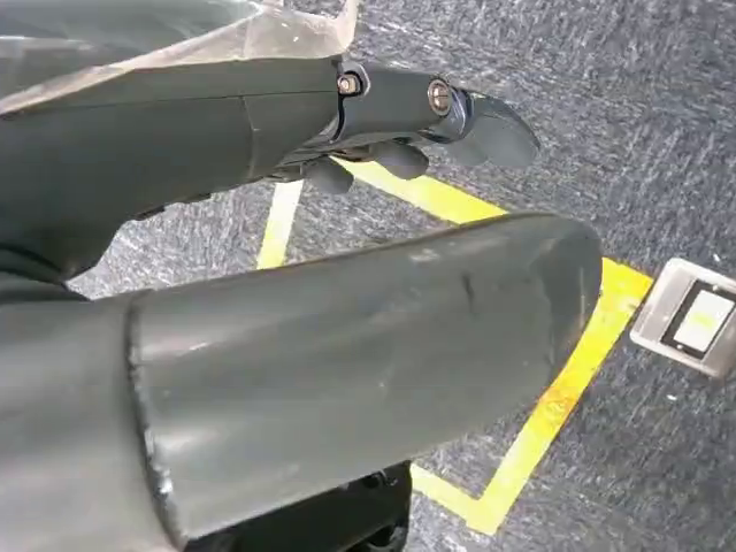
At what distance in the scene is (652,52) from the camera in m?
0.513

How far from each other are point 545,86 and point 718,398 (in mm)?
437

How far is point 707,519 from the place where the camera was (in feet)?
2.016

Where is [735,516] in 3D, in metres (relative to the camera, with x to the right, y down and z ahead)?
(0.482, 0.317, 0.598)

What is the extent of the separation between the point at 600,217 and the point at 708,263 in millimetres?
132

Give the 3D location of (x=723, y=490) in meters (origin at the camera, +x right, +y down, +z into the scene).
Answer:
(0.463, 0.280, 0.596)

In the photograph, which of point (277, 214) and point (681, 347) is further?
point (277, 214)

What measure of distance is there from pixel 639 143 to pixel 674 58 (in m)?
0.092

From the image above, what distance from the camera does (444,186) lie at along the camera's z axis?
66.3 cm

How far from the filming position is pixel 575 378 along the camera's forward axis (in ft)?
2.121

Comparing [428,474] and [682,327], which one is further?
[428,474]

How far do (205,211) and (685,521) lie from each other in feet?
2.871

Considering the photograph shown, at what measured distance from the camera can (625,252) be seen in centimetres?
57.7

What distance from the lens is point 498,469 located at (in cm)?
74.3

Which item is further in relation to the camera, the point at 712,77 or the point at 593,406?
the point at 593,406

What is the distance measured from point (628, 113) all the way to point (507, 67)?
0.495 ft

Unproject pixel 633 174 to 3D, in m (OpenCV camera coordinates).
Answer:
(0.309, -0.119, 0.552)

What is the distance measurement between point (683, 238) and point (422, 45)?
0.396 metres

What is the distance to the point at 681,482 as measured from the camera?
617 mm

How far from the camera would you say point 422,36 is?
2.045 feet

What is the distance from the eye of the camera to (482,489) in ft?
2.516
